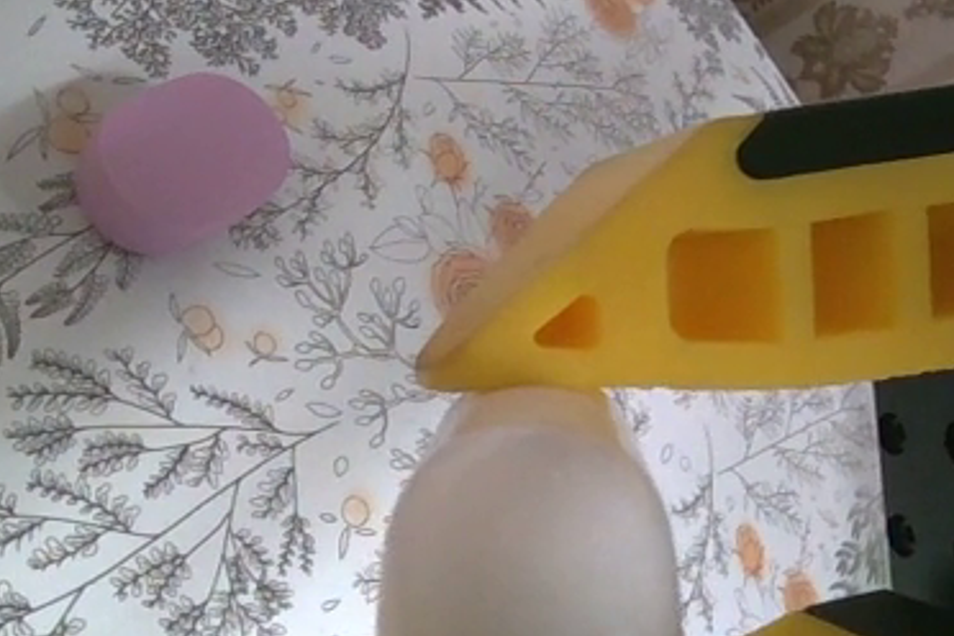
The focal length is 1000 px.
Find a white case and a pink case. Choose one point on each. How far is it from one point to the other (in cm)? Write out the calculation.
White case: at (527, 601), depth: about 6.1 cm
Pink case: at (183, 162), depth: about 26.0 cm
Difference in the image plane: about 11.2 cm
Depth difference = 26.0 - 6.1 = 19.9 cm
Distance = sqrt(difference in the image plane^2 + depth difference^2) = sqrt(11.2^2 + 19.9^2) = 22.8 cm
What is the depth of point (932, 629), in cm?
13.1
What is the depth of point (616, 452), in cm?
7.2
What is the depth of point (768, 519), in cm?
43.5
